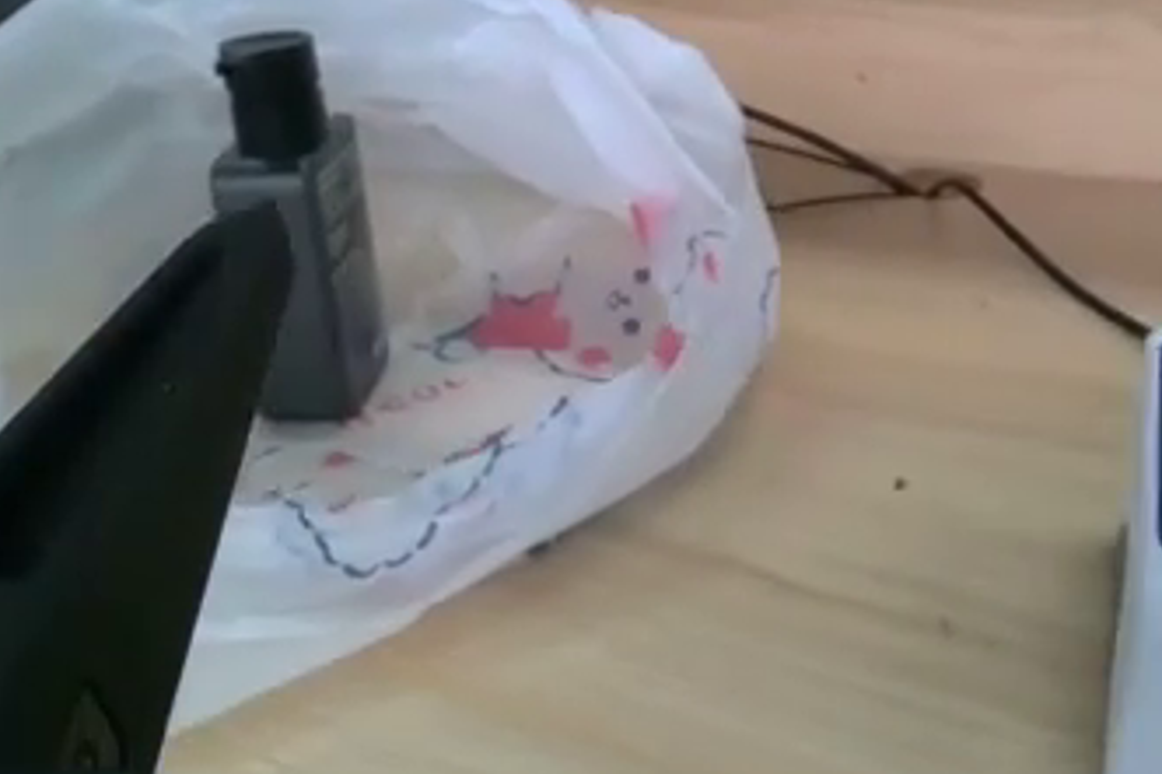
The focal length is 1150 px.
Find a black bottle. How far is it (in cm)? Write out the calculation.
Location: (292, 162)
Edges: (262, 37), (325, 417)
Size in pixels = sqrt((325 - 262)^2 + (417 - 37)^2) = 385 px
Actual size ≈ 13.5 cm
Depth = focal length * actual size / size in pixels = 1150 * 13.5 / 385 = 40.3 cm
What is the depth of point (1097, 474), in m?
0.371
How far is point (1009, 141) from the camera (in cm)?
61.6
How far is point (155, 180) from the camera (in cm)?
45.0
